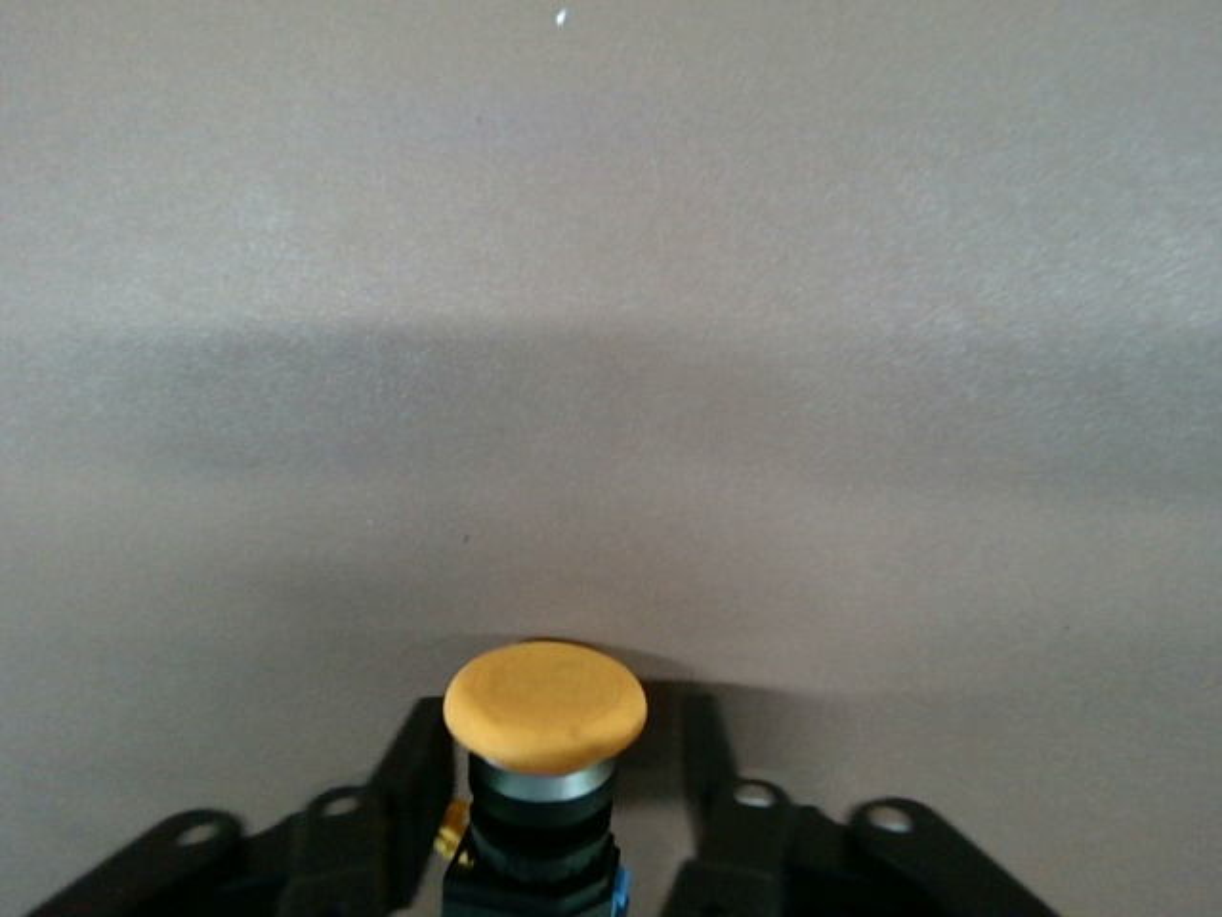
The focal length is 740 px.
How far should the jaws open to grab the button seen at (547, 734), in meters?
roughly 0.038 meters

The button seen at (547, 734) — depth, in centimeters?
The button seen at (547, 734) sits about 13.1 centimeters away.

